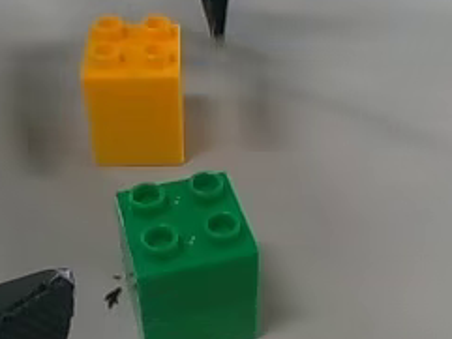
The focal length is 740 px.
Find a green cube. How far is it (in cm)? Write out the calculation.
Location: (190, 257)
Edges: (129, 278), (256, 248)
Apparent size = √((256 − 129)² + (278 − 248)²) = 130 px
Physical size ≈ 3.1 cm
Distance = focal length × physical size / apparent size = 740 × 3.1 / 130 = 17.6 cm
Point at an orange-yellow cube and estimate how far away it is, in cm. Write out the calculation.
Location: (132, 60)
Edges: (129, 24), (134, 164)
Apparent size = √((134 − 129)² + (164 − 24)²) = 140 px
Physical size ≈ 4.7 cm
Distance = focal length × physical size / apparent size = 740 × 4.7 / 140 = 24.8 cm
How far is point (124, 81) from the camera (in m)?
0.228
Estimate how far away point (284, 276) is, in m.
0.216
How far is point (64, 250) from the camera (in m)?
0.219
